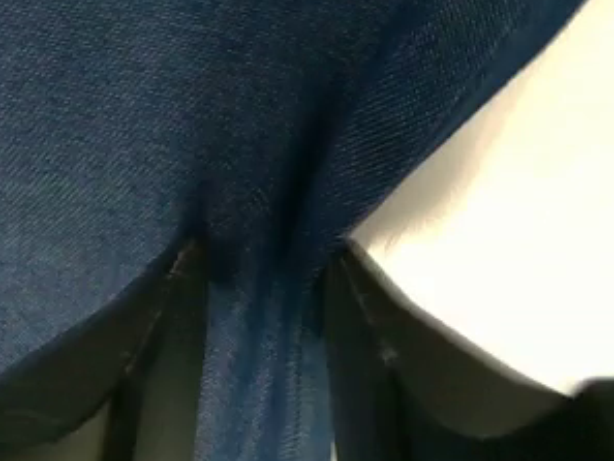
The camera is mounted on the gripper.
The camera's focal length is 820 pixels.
Q1. Which has the larger distance to the camera, the spot at pixel <468, 383> or the spot at pixel <404, 137>? Tell me briefly.
A1. It's the spot at pixel <404, 137>.

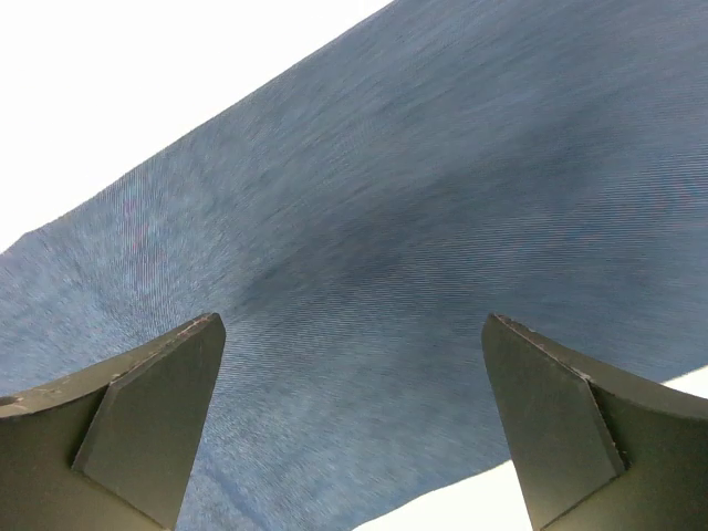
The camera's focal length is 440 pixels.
Q2. Which has the larger distance to the camera, the spot at pixel <549, 277> or the spot at pixel <668, 481>? Tell me briefly.
A2. It's the spot at pixel <549, 277>.

